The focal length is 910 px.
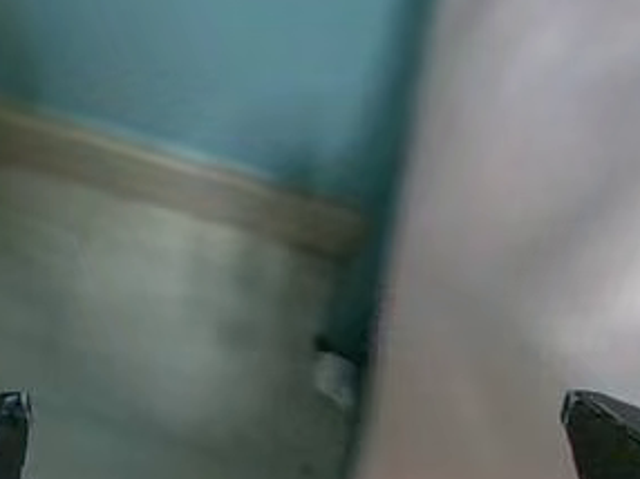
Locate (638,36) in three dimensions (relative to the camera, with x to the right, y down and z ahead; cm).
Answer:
(6.4, -4.1, 19.7)

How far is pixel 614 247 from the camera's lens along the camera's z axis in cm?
17.3

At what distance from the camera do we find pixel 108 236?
2.319ft

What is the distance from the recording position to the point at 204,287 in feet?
2.317

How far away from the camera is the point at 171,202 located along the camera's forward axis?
69.5 centimetres

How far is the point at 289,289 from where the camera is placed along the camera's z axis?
720 mm

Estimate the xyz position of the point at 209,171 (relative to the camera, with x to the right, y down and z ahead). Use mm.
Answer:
(-81, -50, 662)

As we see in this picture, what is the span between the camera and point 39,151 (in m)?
0.684

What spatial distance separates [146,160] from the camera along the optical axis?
2.172 feet

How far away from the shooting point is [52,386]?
0.649 meters

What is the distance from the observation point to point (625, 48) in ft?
0.647
